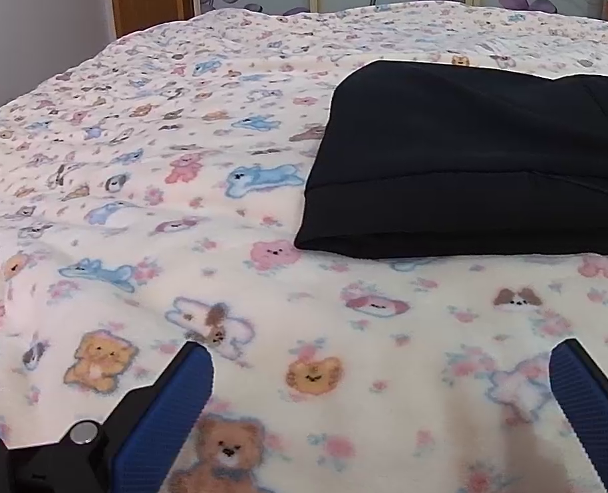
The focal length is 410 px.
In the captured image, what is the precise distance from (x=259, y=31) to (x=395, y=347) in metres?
0.89

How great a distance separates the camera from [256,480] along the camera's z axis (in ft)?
0.35

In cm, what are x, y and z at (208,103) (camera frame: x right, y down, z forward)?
(-11.5, -16.1, 44.3)

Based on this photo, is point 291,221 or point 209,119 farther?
point 209,119

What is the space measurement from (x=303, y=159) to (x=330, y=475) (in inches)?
8.58

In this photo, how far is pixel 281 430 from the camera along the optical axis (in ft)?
0.40

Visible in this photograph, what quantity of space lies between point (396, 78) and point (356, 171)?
0.10m

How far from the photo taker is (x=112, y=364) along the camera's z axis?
0.463ft

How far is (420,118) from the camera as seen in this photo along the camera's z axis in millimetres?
235

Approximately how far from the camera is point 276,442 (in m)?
0.12

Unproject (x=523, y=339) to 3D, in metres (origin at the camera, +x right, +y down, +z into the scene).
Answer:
(0.085, 0.038, 0.141)

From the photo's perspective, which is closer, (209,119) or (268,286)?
(268,286)

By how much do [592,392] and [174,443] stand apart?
9.9 cm

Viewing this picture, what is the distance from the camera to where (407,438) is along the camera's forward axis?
0.11m

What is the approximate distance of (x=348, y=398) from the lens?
0.13 m

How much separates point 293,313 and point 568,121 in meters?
0.22

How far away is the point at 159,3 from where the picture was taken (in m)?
2.43

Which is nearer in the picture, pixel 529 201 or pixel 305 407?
pixel 305 407

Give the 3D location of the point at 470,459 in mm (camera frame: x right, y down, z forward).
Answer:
(46, 64, 102)

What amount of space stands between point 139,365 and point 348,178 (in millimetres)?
142

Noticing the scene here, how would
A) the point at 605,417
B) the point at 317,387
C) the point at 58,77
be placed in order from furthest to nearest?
1. the point at 58,77
2. the point at 317,387
3. the point at 605,417

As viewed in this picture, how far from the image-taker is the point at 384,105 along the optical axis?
0.25 meters

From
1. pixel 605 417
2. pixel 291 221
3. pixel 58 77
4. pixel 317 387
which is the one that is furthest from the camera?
pixel 58 77
